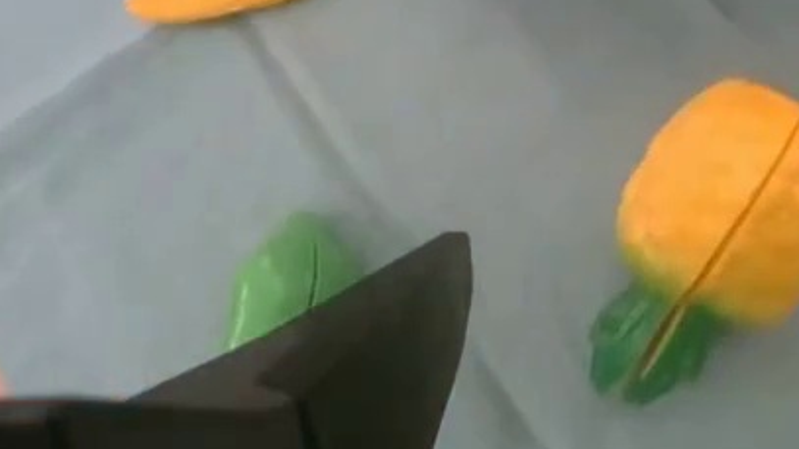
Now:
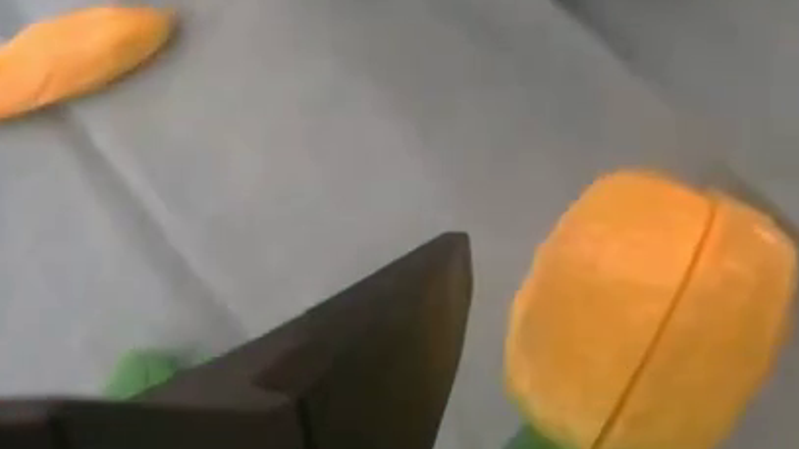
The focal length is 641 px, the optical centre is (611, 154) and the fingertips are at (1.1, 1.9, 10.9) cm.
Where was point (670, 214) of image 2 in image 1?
[769, 110]
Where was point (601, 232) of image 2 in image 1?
[711, 122]
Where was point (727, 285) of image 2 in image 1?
out of view
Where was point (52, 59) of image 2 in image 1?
out of view
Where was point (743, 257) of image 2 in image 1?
out of view
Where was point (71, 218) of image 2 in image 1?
[246, 106]
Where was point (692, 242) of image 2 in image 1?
[785, 133]
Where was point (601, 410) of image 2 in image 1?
[703, 252]
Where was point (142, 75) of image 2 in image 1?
out of view
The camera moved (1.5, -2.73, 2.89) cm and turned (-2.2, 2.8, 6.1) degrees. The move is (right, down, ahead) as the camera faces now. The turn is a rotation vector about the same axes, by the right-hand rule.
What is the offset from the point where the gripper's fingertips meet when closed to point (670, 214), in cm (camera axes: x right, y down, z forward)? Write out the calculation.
In image 1: (769, 110)
Lens distortion: small
With the camera's turn undone = (769, 110) rotated by (2.2, -2.8, -6.1) degrees = (730, 71)
Shift in y = 71 - 214 = -143 px
Pixels from centre = 71 - 154 = -83 px
Depth = (focal length · move down - pixels from centre · move ahead) / shift = (641 · (-2.73) - (-83) · 2.89) / (-143) = (-1749.93 - (-239.87)) / (-143) = -1510.06 / (-143) = 10.6 cm
Right of the camera = (x - centre x) · depth / focal length = (670 - 611) · 10.6 / 641 = 1.0 cm
Down from the camera = (y - centre y) · depth / focal length = (214 - 154) · 10.6 / 641 = 1.0 cm
Offset = (right, down, depth) - fingertips = (1.0, 1.0, 10.6) - (1.1, 1.9, 10.9) = (-0.1, -0.9, -0.3) cm
Is that point where the fingertips would close? yes
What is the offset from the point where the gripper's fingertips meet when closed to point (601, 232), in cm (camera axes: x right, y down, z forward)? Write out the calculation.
In image 1: (711, 122)
Lens distortion: small
With the camera's turn undone = (711, 122) rotated by (2.2, -2.8, -6.1) degrees = (674, 89)
Shift in y = 89 - 232 = -143 px
Pixels from centre = 89 - 154 = -65 px
Depth = (focal length · move down - pixels from centre · move ahead) / shift = (641 · (-2.73) - (-65) · 2.89) / (-143) = (-1749.93 - (-187.85)) / (-143) = -1562.08 / (-143) = 10.9 cm
Right of the camera = (x - centre x) · depth / focal length = (601 - 611) · 10.9 / 641 = -0.2 cm
Down from the camera = (y - centre y) · depth / focal length = (232 - 154) · 10.9 / 641 = 1.3 cm
Offset = (right, down, depth) - fingertips = (-0.2, 1.3, 10.9) - (1.1, 1.9, 10.9) = (-1.3, -0.6, 0.0) cm
Is that point where the fingertips would close? yes
